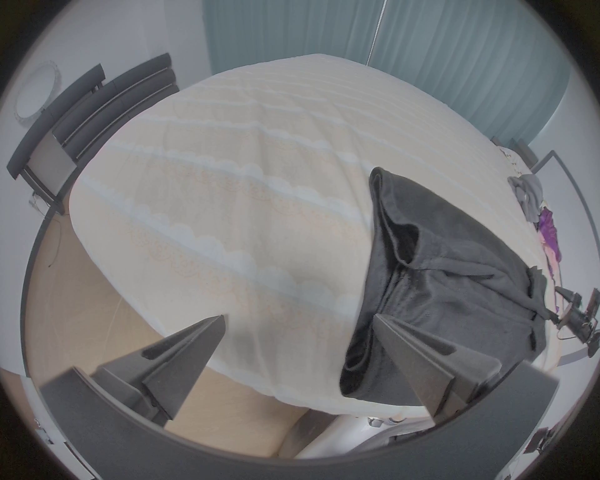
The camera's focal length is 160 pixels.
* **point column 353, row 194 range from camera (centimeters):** 15.0
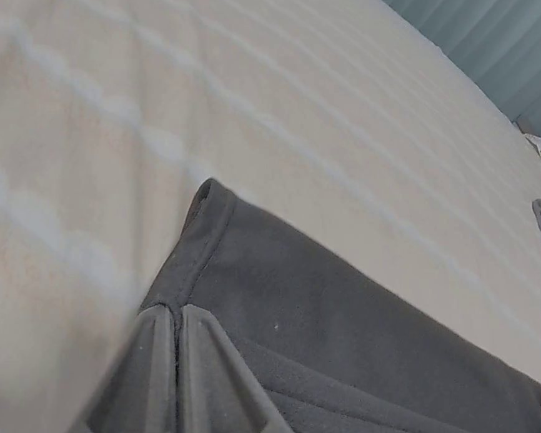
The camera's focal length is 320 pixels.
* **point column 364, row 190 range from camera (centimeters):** 26.0
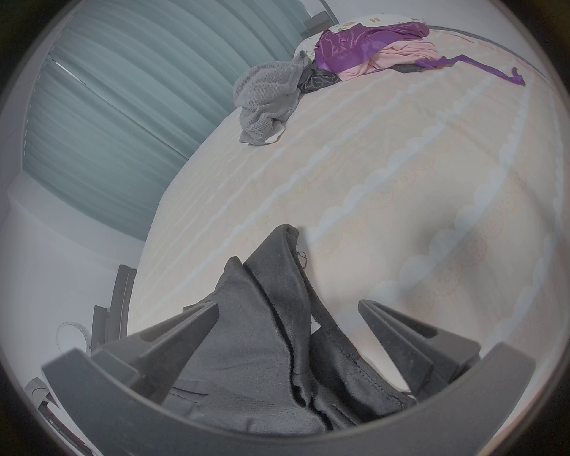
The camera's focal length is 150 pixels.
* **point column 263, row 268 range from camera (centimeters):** 13.3
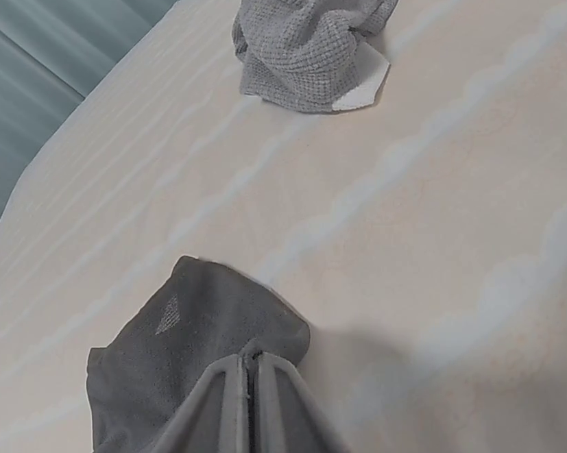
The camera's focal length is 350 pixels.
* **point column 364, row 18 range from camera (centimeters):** 20.0
